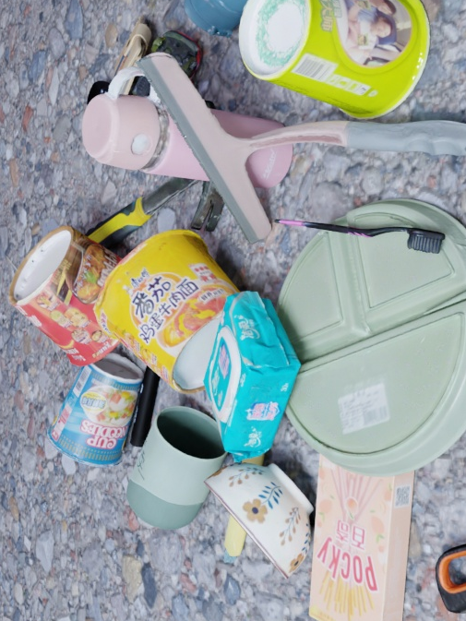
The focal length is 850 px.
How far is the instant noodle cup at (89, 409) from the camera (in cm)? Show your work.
Edges: (126, 357), (77, 461)
Actual size across the view ≈ 13.5 cm
Apparent size = √((126 − 77)² + (461 − 357)²) = 115 px
Depth = focal length × actual size / apparent size = 850 × 13.5 / 115 = 99.8 cm
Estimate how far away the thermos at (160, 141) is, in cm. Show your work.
Edges: (82, 122), (292, 162)
Actual size across the view ≈ 19.1 cm
Apparent size = √((292 − 82)² + (162 − 122)²) = 214 px
Depth = focal length × actual size / apparent size = 850 × 19.1 / 214 = 75.9 cm
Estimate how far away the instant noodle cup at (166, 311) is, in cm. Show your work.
Edges: (107, 276), (208, 359)
Actual size across the view ≈ 12.9 cm
Apparent size = √((208 − 107)² + (359 − 276)²) = 131 px
Depth = focal length × actual size / apparent size = 850 × 12.9 / 131 = 83.7 cm
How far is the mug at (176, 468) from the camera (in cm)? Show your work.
Edges: (200, 411), (151, 526)
Actual size across the view ≈ 13.2 cm
Apparent size = √((200 − 151)² + (526 − 411)²) = 125 px
Depth = focal length × actual size / apparent size = 850 × 13.2 / 125 = 89.8 cm
